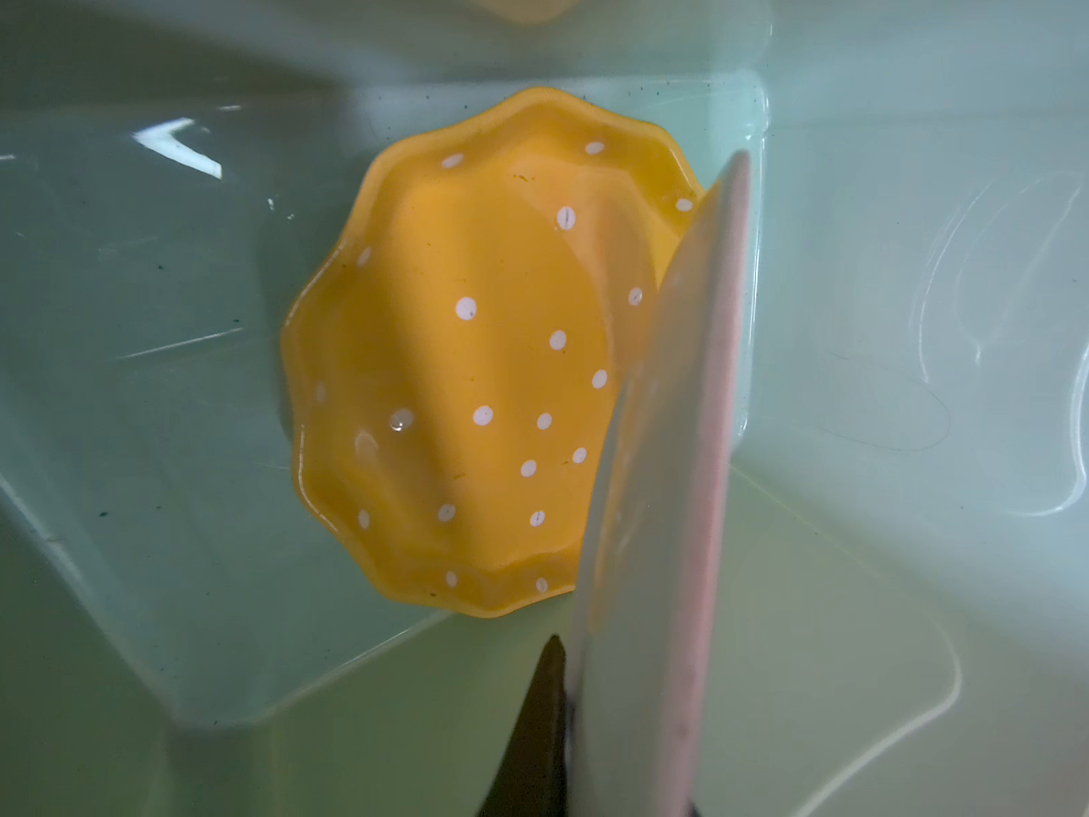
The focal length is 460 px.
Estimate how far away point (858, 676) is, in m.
0.19
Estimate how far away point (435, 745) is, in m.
0.18
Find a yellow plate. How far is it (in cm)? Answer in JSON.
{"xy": [465, 333], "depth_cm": 16.4}
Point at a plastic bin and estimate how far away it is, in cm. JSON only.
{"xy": [987, 512], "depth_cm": 20.2}
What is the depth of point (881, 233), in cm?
20.4
